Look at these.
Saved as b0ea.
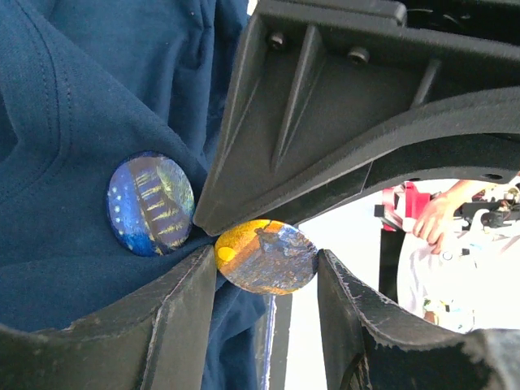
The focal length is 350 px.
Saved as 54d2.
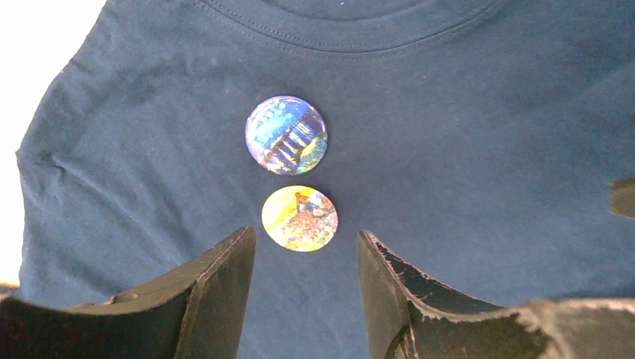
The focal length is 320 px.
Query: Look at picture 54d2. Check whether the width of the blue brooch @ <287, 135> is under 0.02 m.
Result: No
